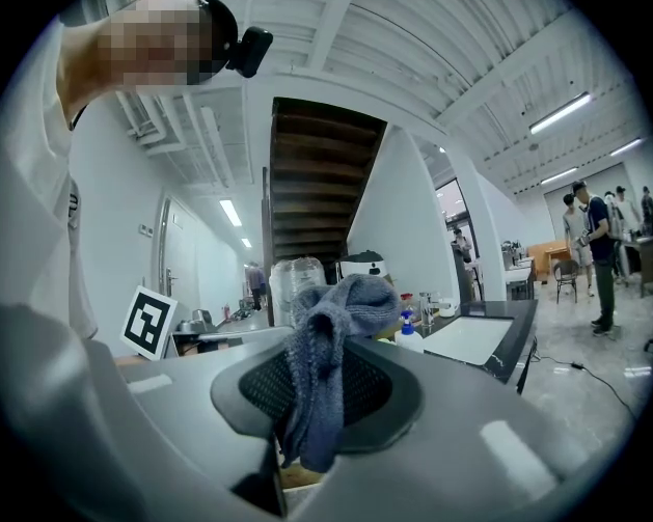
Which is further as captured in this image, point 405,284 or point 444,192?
point 444,192

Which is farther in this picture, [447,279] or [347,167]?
[347,167]

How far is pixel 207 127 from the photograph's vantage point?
927mm

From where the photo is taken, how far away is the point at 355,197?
2151mm

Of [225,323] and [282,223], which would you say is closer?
[282,223]

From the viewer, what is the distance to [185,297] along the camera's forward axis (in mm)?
1673

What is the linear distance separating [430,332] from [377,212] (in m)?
1.665

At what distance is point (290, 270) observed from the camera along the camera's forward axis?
5.103 feet

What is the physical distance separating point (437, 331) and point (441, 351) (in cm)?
19.2

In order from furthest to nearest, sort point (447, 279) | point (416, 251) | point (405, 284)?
point (405, 284), point (416, 251), point (447, 279)

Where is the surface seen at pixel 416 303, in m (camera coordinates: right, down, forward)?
(0.913, 0.435, 1.441)

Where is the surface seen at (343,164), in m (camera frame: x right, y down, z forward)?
(0.217, -1.227, 1.789)

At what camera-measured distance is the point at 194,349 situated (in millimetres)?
127

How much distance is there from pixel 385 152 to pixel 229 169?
197.5cm

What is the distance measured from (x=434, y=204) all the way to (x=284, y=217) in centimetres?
182.8

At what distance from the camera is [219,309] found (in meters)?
2.950

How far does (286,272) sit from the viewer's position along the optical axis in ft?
5.064

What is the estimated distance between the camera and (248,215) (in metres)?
3.087

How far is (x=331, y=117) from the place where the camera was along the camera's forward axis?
4.243 ft

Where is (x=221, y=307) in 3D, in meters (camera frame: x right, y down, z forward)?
(-2.380, 1.085, 3.099)

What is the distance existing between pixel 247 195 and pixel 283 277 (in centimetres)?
180.5

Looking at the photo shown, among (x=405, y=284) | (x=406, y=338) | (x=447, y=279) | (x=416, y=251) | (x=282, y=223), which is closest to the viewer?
(x=406, y=338)

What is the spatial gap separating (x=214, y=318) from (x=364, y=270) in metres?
2.975
